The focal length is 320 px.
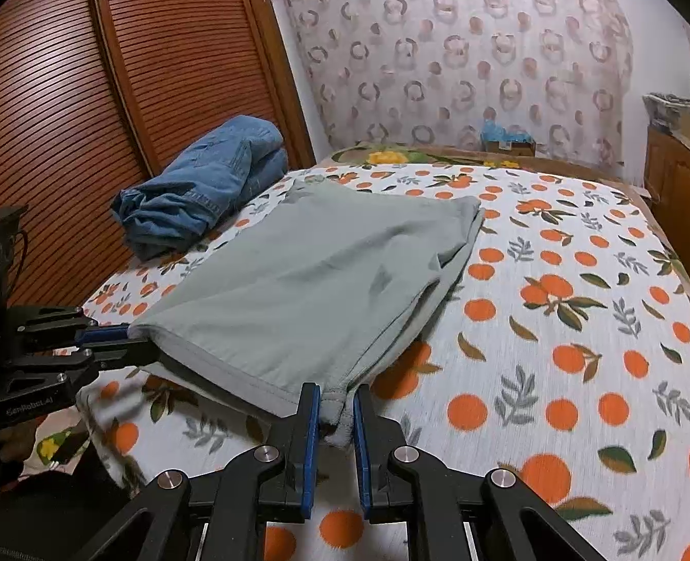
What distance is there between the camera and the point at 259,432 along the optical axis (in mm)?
157

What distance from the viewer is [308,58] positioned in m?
1.95

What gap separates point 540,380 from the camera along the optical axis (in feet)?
0.49

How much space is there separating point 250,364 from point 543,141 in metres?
2.18

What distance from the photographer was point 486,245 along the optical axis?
0.26 meters

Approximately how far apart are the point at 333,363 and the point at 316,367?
1.0cm

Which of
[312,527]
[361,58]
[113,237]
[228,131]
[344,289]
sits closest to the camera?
[312,527]

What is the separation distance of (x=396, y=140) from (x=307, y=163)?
32.68 inches

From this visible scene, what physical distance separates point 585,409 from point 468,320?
0.320 feet

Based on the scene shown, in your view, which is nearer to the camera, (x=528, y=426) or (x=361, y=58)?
(x=528, y=426)

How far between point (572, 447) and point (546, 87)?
215.0 cm

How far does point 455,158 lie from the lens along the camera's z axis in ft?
4.25

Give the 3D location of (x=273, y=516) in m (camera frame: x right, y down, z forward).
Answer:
(-0.018, 0.058, 0.061)

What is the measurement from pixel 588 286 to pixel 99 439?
1.272 feet

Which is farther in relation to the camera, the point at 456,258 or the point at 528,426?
the point at 456,258

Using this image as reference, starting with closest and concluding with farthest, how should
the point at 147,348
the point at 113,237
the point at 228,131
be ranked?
the point at 147,348 → the point at 228,131 → the point at 113,237

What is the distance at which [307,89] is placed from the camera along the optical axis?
2.12 m

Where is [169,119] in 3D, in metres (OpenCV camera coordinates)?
(-0.576, -0.562, 0.848)

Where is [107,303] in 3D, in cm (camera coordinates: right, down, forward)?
(-32.1, 2.1, 34.1)

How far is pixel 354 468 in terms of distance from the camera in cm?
13.4

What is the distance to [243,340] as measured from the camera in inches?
7.67

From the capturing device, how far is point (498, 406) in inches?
5.70

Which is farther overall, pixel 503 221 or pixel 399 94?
pixel 399 94
